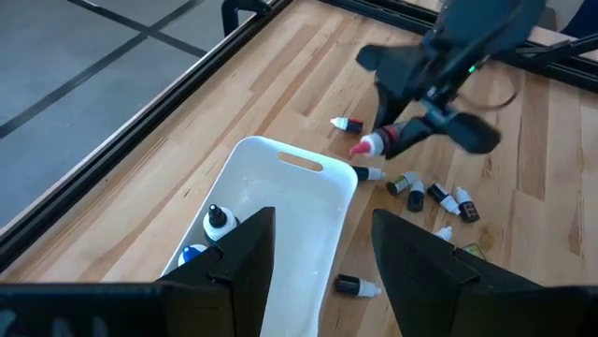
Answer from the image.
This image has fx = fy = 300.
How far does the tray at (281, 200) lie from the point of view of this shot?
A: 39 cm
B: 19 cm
A
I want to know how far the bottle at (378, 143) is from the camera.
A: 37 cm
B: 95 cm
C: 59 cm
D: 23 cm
A
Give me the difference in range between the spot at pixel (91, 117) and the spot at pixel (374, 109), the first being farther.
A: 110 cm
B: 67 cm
A
